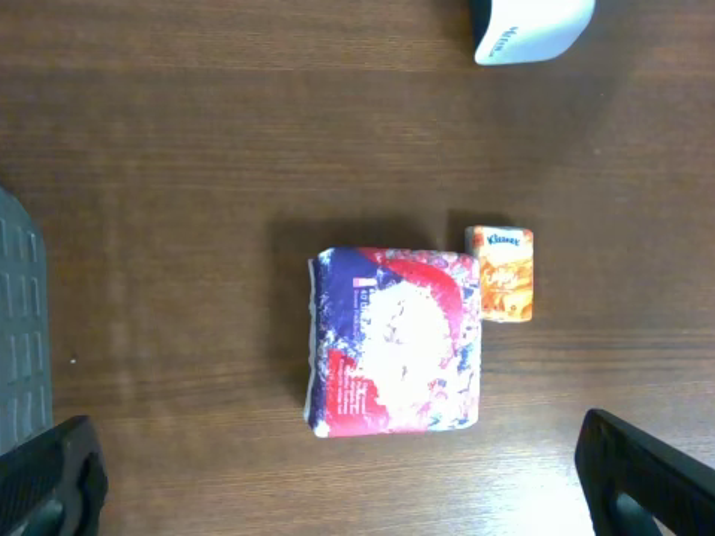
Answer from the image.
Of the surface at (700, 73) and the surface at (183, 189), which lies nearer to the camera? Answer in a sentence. The closer one is the surface at (183, 189).
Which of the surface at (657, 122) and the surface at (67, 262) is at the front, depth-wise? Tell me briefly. The surface at (67, 262), I think.
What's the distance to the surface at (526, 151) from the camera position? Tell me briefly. Looks like 43.8 centimetres.
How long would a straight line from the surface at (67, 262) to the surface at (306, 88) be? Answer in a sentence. I'd say 23.8 centimetres.
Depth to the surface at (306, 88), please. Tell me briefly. Around 40.9 centimetres.
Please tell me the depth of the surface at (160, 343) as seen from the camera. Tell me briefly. Around 37.4 centimetres.
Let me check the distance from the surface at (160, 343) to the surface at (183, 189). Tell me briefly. About 12.4 centimetres.
